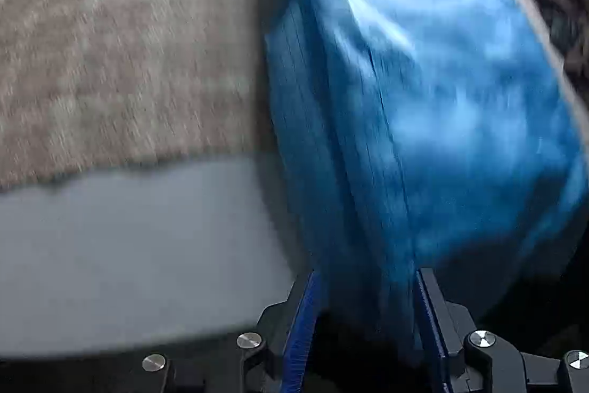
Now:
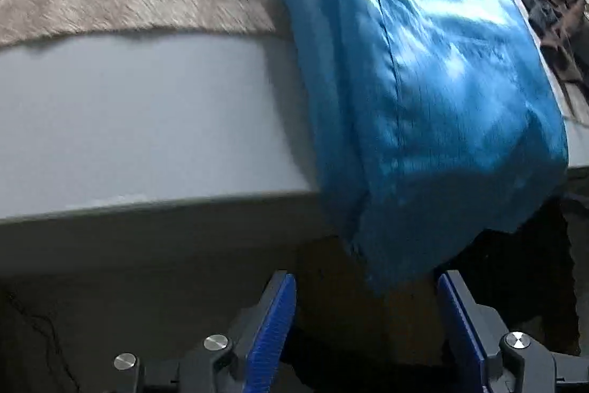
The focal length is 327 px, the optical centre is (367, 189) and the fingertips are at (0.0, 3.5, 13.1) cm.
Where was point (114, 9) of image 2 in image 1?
[115, 134]
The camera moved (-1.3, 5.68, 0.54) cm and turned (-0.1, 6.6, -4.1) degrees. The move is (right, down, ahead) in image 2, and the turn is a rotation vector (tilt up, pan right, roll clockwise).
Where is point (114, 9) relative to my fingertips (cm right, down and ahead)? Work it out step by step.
Same point in image 1: (115, 134)
Lens distortion: too large to triangulate
Estimated depth ≈ 11.5 cm
Right of the camera ≈ -13.5 cm
Down from the camera ≈ -9.6 cm
From the fingertips = (right, down, depth) - fingertips = (-13.5, -9.6, 11.5) - (0.0, 3.5, 13.1) = (-13.5, -13.1, -1.6) cm
Between the fingers? no
